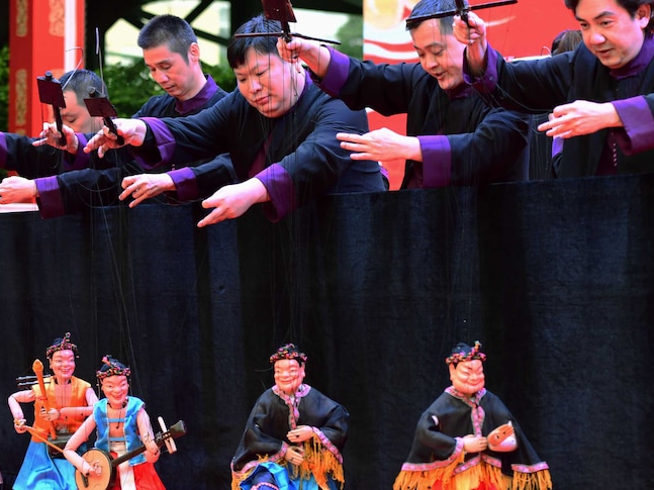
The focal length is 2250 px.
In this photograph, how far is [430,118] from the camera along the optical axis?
23.2 feet

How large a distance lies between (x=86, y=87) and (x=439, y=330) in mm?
3232

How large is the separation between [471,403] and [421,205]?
2.20ft

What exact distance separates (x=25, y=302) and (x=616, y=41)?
11.5ft

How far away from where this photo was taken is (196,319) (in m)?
7.45

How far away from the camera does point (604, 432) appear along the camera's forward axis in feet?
18.7

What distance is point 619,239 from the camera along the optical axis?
5.60 metres

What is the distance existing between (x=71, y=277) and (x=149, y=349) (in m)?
0.62

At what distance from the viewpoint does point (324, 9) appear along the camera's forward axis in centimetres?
1769

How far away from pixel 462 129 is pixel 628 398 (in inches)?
59.0

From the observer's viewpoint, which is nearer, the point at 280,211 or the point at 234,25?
the point at 280,211

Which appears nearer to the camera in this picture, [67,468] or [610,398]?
[610,398]

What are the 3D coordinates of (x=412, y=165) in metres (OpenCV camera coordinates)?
(0.26, -0.24, 6.88)

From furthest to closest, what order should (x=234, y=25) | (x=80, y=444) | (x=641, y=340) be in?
(x=234, y=25)
(x=80, y=444)
(x=641, y=340)

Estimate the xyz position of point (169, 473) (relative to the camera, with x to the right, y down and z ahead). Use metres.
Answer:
(-0.54, 0.79, 7.77)

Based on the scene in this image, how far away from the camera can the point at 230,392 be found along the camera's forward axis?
287 inches

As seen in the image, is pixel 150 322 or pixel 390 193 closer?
pixel 390 193

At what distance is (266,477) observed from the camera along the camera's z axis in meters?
6.51

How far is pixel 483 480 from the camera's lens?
5861 millimetres

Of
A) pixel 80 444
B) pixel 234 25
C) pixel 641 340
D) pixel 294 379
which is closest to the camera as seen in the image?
pixel 641 340

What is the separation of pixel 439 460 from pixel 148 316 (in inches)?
80.8

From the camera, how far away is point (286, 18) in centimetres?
607

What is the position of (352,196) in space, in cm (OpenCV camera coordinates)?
(7, -14, 663)
